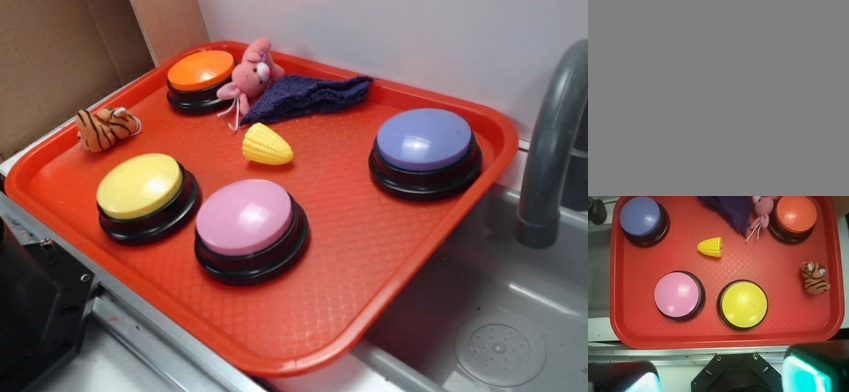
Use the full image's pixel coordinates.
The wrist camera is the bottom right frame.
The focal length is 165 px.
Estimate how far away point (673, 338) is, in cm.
28.0
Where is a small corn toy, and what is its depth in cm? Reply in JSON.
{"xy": [710, 246], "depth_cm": 26.1}
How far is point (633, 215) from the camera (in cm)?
25.8
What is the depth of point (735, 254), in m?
0.288
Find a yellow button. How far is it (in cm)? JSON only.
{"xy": [742, 304], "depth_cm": 25.3}
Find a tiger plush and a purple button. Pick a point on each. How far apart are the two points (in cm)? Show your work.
Tiger plush: pixel (814, 279), depth ≈ 25.7 cm
Purple button: pixel (640, 217), depth ≈ 25.8 cm
Offset across the image ≈ 30.0 cm
Depth offset = 25.8 - 25.7 = 0.1 cm
Distance = sqrt(offset across the image^2 + depth offset^2) = sqrt(30.0^2 + 0.1^2) = 30.0 cm
